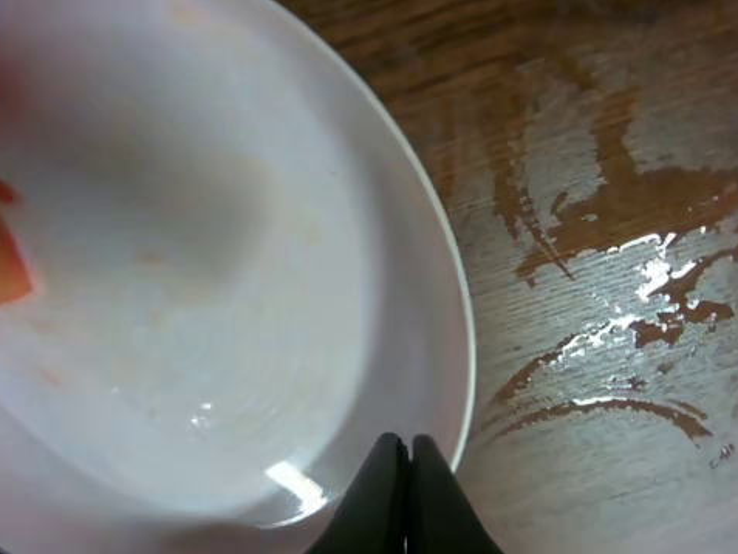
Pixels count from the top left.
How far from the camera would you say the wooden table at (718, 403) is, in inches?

8.1in

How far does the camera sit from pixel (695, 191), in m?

0.172m

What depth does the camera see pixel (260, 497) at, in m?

0.191m

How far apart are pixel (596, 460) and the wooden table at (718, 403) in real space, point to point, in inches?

2.3in

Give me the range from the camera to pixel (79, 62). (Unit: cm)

14.4cm

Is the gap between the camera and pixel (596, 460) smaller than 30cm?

Yes

